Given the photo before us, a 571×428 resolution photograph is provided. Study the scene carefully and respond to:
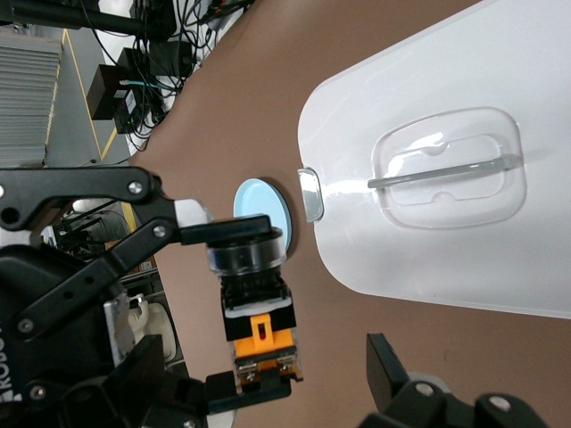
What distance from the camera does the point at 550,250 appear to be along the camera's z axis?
0.243 meters

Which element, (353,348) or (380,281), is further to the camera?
(353,348)

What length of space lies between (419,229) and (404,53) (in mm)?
156

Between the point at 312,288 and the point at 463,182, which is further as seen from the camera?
the point at 312,288

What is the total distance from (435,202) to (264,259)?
21.9 centimetres

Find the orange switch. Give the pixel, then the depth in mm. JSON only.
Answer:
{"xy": [262, 341], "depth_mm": 129}

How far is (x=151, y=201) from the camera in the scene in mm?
134

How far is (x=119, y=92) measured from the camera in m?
1.031

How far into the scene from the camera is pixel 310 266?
0.650 meters

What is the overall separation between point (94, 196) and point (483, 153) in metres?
0.264

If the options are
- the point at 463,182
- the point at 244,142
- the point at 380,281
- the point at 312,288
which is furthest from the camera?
the point at 244,142

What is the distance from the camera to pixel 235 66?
0.712 metres

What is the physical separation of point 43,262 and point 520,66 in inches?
11.80

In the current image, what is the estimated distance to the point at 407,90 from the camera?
0.986ft

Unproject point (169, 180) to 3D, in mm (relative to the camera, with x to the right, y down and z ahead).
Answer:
(-359, -107, 1051)

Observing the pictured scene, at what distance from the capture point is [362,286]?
0.378 m

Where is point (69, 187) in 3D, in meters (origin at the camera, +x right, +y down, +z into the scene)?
(-0.082, -0.010, 0.128)

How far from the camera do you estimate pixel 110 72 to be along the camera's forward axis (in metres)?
0.996
